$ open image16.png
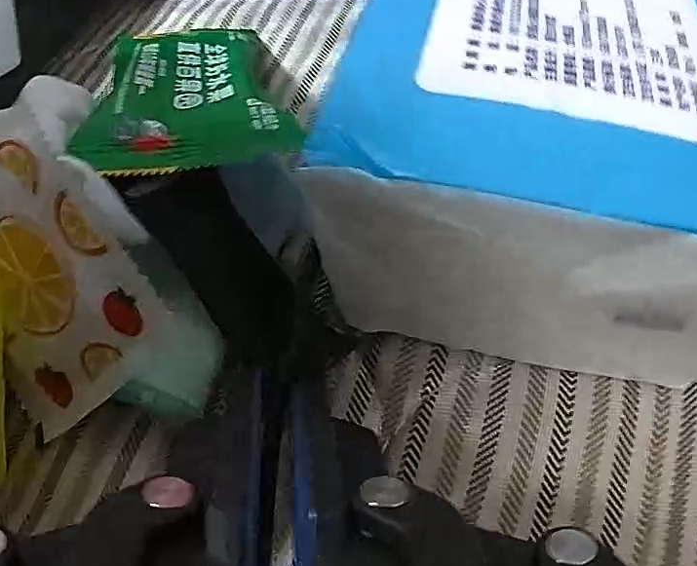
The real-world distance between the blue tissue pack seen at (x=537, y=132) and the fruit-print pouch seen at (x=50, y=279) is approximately 0.10 m.
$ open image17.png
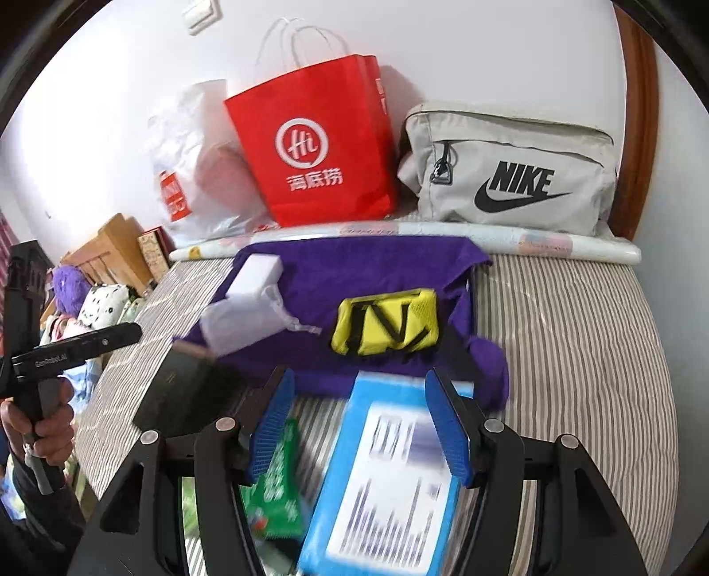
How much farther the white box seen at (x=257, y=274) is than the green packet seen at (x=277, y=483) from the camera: 0.17 m.
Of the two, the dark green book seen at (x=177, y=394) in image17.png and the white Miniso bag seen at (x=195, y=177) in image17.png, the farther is the white Miniso bag.
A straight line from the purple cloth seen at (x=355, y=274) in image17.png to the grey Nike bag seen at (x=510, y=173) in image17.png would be 0.25 m long.
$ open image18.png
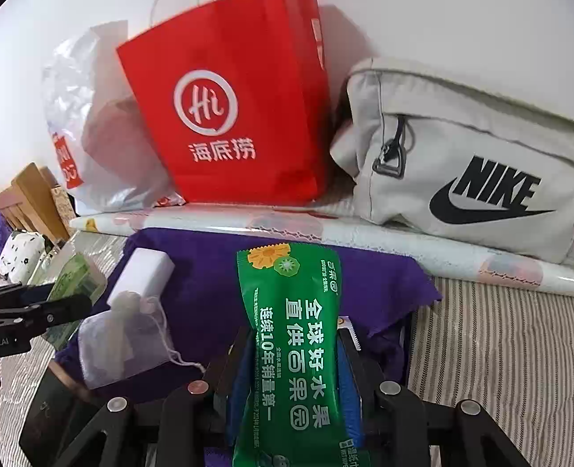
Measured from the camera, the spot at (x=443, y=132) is 0.21 m away.
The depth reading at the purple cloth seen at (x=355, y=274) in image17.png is 0.36 m.
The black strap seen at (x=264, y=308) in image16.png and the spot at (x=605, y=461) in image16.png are 0.09 m apart.
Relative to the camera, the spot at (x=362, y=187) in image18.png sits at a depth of 0.29 m.
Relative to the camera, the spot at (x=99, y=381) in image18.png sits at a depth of 0.18 m.
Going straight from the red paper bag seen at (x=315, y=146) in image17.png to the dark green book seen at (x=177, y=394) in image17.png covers 0.37 m.
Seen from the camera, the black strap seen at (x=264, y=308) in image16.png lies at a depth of 0.14 m.
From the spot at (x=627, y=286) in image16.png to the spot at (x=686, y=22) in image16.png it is 0.07 m.
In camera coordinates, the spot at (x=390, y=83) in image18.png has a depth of 0.23 m.
